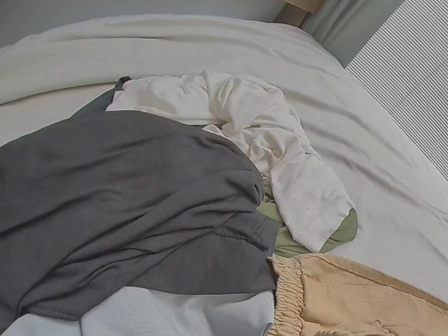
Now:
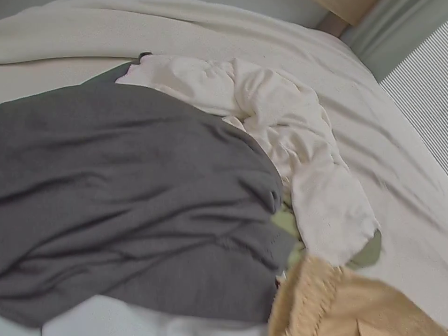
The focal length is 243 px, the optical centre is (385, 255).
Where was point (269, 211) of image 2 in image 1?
[255, 202]
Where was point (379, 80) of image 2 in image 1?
[344, 64]
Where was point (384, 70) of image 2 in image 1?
[349, 54]
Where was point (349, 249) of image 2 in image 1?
[328, 228]
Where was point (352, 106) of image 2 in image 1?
[319, 97]
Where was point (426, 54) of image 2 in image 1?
[389, 35]
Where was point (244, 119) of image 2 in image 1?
[222, 126]
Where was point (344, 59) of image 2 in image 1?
[308, 50]
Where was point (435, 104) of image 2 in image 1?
[403, 83]
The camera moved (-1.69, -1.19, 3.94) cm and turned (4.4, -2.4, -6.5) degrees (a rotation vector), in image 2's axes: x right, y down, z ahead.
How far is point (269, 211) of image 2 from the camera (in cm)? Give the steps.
Same point in image 1: (255, 202)
Lens distortion: too large to triangulate
Depth ≈ 18.9 cm
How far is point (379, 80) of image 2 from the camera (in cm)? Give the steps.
Same point in image 1: (344, 64)
Lens distortion: too large to triangulate
Depth ≈ 91.8 cm
